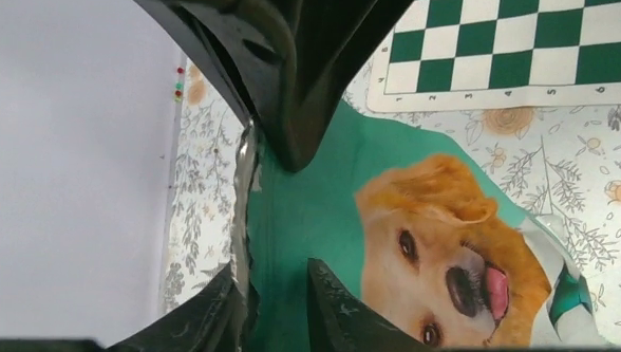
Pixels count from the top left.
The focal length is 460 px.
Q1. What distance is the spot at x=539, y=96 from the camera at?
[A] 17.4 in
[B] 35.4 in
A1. A

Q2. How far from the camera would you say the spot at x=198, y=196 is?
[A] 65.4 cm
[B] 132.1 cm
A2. A

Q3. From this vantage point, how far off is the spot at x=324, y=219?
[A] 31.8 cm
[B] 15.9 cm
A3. B

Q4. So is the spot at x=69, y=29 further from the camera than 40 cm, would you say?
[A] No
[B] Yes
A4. B

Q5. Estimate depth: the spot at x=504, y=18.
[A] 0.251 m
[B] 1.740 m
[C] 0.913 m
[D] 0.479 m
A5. D

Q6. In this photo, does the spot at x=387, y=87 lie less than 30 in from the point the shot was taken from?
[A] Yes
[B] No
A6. A

